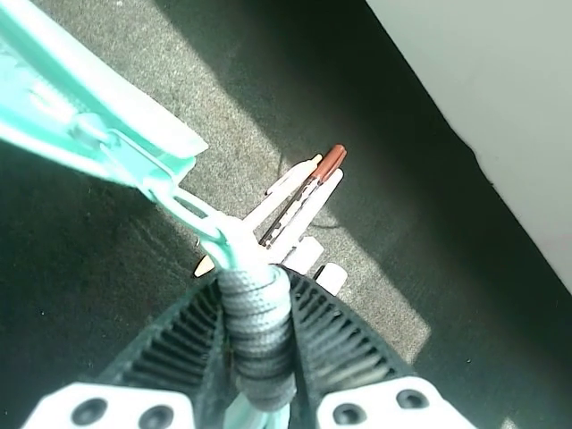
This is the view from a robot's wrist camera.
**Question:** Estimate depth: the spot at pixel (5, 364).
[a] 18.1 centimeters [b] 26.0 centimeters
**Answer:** [b] 26.0 centimeters

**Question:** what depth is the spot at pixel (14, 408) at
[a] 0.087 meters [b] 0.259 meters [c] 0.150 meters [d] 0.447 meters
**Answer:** [b] 0.259 meters

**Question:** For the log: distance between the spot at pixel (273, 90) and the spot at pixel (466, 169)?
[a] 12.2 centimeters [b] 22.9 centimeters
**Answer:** [b] 22.9 centimeters

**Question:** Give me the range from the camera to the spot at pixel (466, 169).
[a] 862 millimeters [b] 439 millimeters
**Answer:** [b] 439 millimeters

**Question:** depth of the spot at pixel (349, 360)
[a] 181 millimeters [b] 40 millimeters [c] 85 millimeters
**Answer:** [c] 85 millimeters

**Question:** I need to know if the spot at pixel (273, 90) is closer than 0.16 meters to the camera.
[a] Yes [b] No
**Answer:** [b] No

